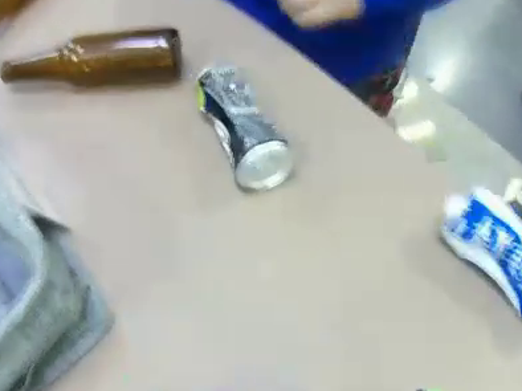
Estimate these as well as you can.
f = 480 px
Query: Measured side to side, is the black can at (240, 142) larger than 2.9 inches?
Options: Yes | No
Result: No
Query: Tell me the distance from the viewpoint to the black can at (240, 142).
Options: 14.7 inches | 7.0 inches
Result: 14.7 inches
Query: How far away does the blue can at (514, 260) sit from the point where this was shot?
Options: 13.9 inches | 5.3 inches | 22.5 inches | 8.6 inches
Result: 13.9 inches
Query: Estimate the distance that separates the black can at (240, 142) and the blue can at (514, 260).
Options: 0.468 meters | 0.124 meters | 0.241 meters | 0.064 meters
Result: 0.241 meters
